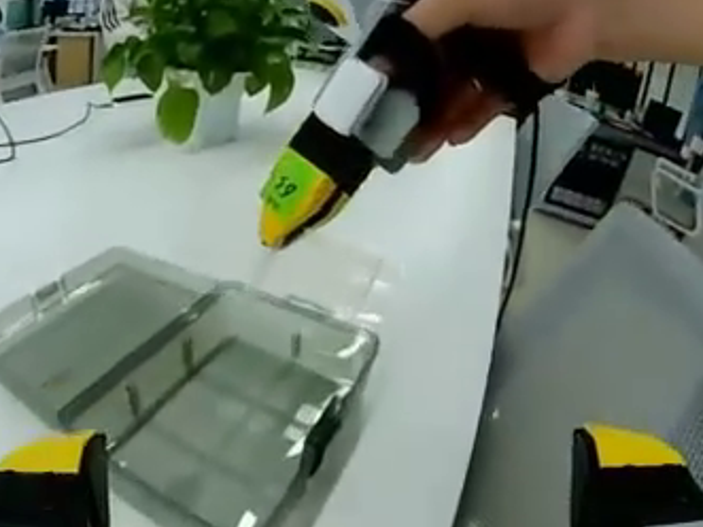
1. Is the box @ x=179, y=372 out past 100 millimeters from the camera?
yes
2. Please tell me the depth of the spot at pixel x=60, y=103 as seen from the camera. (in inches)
35.2
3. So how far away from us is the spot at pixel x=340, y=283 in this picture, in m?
0.418
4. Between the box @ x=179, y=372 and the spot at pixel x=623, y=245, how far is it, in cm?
32.6
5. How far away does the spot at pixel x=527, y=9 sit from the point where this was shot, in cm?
17.3
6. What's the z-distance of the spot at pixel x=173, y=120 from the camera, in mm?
626
